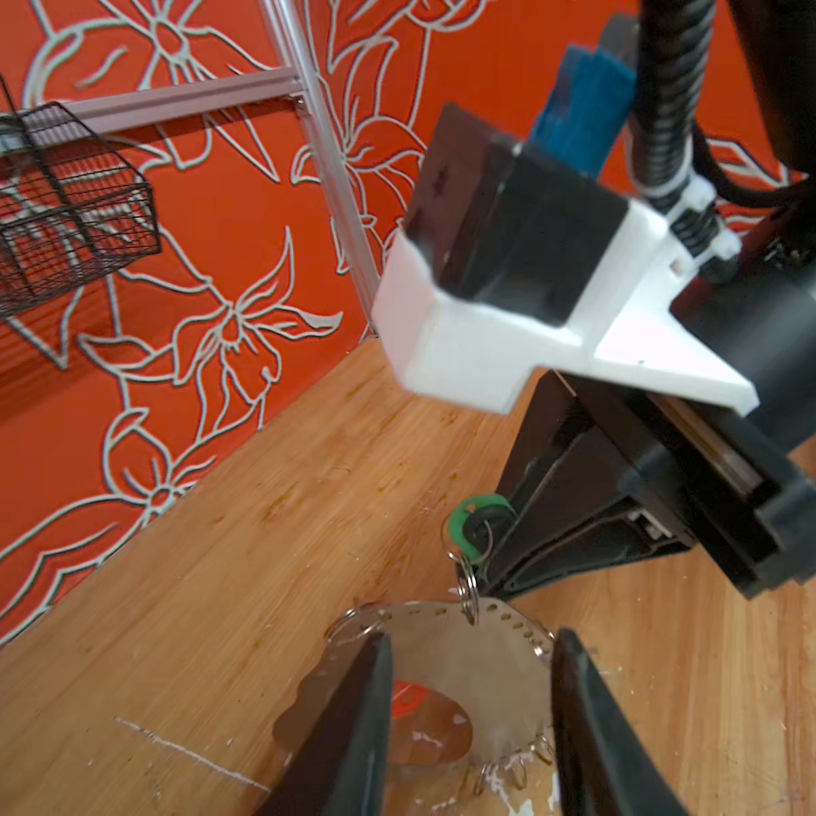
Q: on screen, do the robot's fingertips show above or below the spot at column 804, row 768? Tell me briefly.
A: In the frame, the robot's fingertips are above the spot at column 804, row 768.
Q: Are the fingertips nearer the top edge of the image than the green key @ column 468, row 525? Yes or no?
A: No.
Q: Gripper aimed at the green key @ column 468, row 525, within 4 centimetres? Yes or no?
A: Yes
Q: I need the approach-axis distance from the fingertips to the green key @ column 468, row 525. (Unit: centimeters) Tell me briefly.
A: I'd say 5.8 centimetres.
